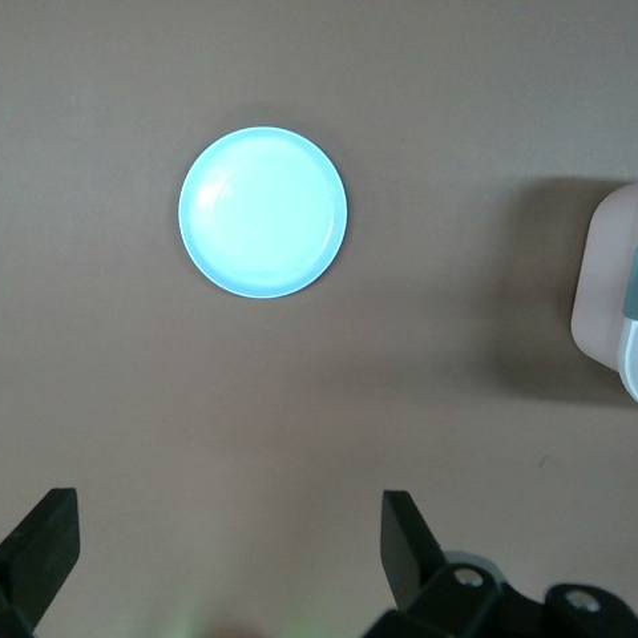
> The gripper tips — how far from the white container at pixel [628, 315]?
43.9 cm.
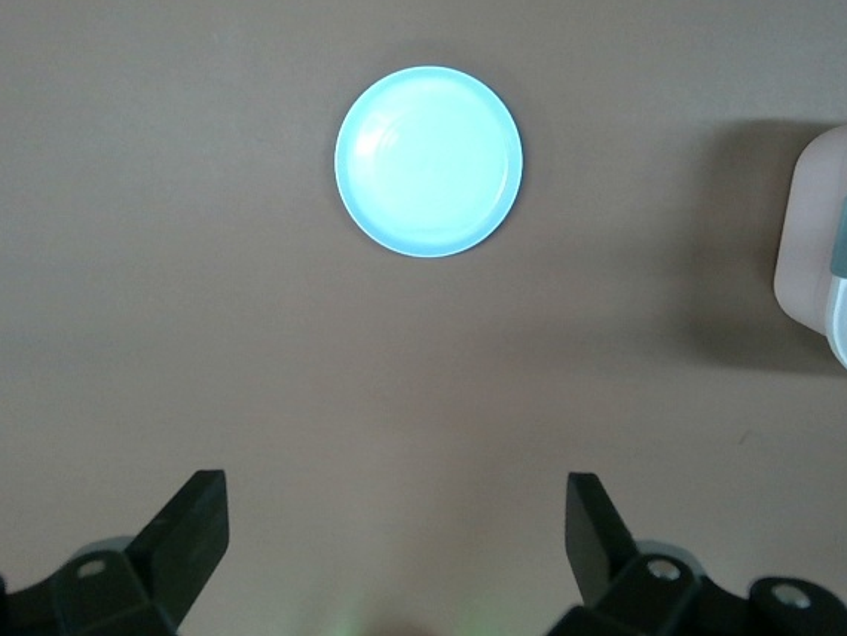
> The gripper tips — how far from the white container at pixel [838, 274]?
43.5 cm.
